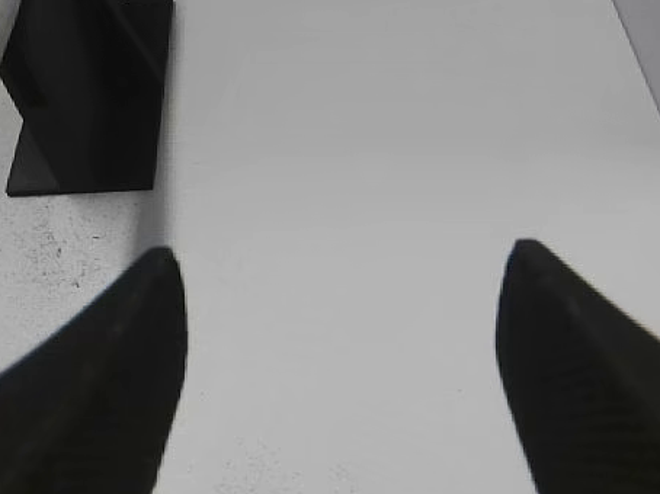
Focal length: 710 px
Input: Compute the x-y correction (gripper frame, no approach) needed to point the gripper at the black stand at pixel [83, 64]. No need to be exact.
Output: It's 13 cm to the left and 4 cm down in the gripper's frame.
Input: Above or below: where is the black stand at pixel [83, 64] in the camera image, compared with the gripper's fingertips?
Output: The black stand at pixel [83, 64] appears above the gripper's fingertips in the camera image.
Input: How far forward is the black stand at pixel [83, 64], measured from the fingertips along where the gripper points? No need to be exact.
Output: 26 cm forward.
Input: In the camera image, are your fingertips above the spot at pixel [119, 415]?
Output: Yes.
